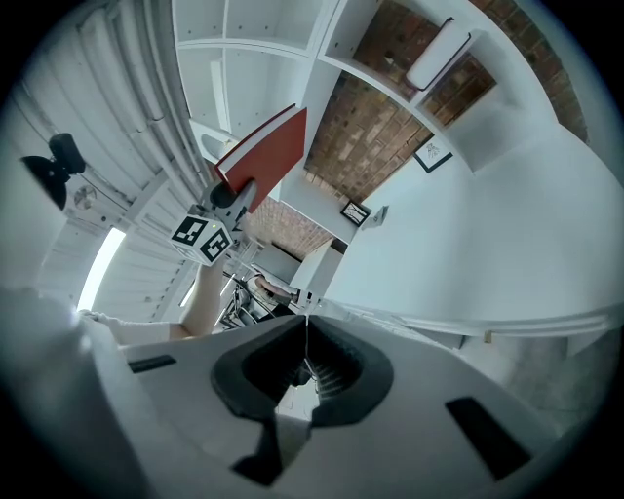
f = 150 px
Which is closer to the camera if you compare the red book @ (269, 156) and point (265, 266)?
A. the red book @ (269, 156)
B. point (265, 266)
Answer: A. the red book @ (269, 156)
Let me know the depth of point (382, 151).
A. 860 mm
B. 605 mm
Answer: B. 605 mm
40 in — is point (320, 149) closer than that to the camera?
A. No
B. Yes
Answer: B. Yes
